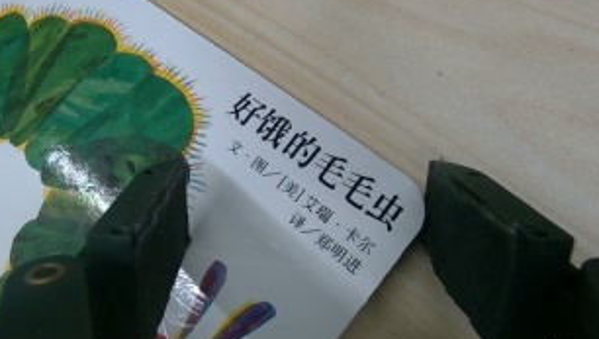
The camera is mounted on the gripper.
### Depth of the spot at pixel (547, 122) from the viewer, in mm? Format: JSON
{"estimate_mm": 116}

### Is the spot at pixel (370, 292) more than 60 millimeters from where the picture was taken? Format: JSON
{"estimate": true}

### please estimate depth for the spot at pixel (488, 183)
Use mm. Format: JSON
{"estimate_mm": 84}

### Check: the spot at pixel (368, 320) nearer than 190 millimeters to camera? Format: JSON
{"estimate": true}

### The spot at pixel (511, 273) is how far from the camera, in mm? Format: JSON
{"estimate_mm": 68}

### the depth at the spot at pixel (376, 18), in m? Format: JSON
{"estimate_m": 0.130}

